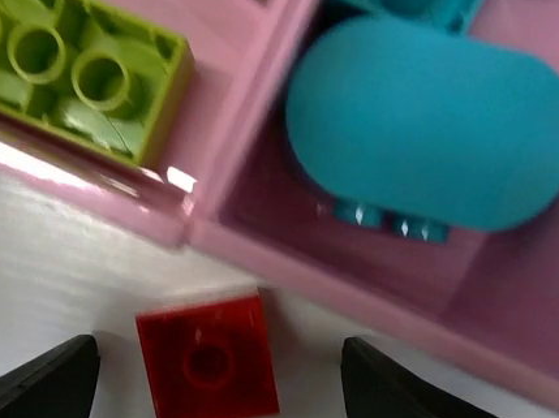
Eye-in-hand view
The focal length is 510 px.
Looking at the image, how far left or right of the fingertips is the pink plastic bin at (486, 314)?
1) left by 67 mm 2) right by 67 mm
2) right by 67 mm
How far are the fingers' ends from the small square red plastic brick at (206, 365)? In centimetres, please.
1.8 cm.
